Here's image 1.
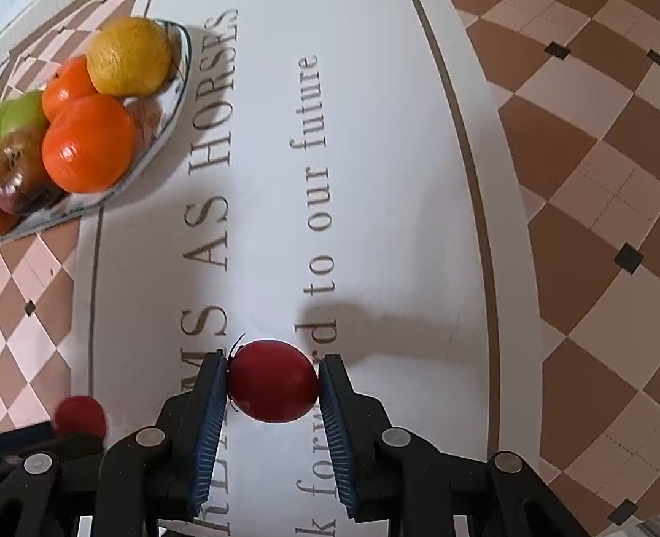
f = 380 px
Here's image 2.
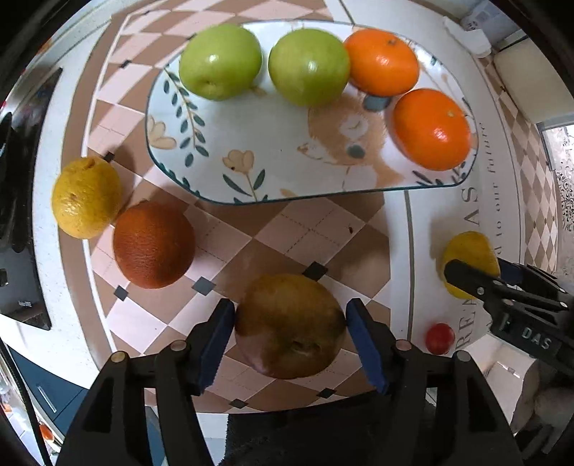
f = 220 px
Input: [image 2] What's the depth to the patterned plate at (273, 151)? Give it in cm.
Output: 13.8 centimetres
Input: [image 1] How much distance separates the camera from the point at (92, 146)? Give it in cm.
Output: 17.0 centimetres
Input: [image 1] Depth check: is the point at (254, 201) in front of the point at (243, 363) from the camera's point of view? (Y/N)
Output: N
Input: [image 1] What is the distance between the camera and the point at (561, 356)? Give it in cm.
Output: 13.7 centimetres
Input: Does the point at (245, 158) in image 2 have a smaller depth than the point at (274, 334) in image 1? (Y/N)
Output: Y
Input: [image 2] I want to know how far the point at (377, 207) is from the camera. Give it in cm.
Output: 15.6 centimetres
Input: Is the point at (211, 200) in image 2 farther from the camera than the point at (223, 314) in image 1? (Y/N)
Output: N
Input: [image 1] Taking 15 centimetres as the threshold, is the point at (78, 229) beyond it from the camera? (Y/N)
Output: Y
